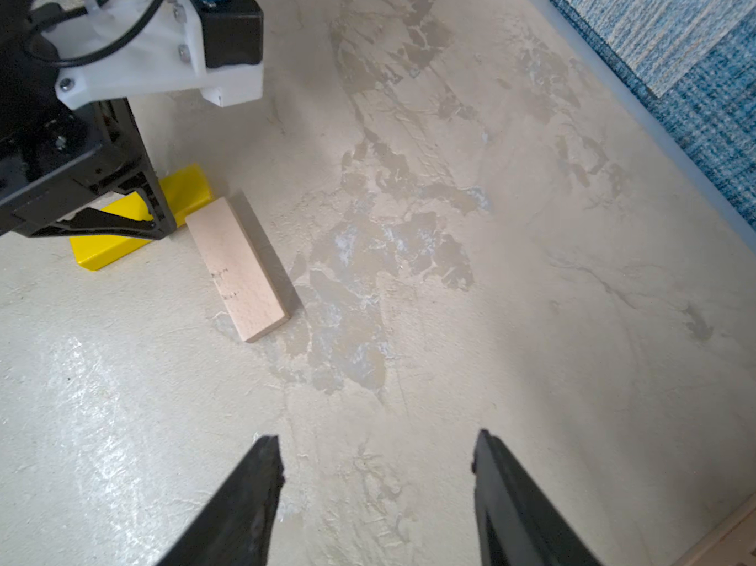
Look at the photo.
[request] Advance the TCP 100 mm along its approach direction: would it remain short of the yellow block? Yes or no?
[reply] yes
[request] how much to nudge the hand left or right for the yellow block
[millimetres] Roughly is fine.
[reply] left: 131 mm
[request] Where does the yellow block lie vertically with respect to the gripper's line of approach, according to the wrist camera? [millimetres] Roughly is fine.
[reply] up: 11 mm
